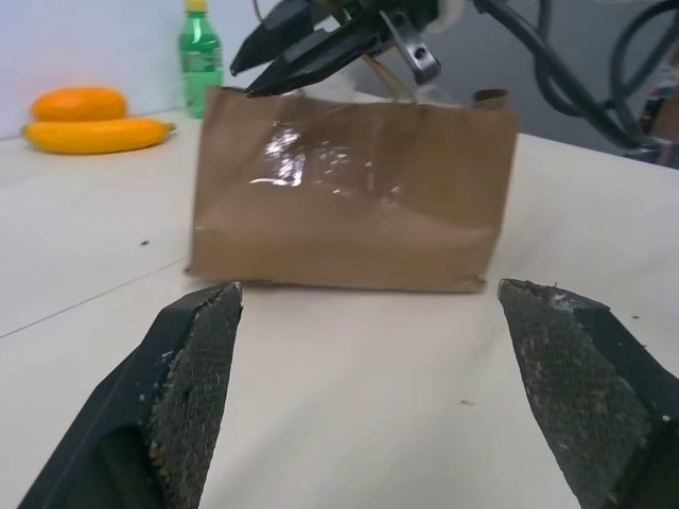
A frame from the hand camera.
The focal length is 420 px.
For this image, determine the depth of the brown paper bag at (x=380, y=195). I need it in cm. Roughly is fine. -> Its depth is about 27 cm.
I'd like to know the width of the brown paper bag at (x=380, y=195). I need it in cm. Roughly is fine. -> 12 cm wide.
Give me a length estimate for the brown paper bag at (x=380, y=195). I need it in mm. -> I'd put the brown paper bag at (x=380, y=195) at 196 mm.
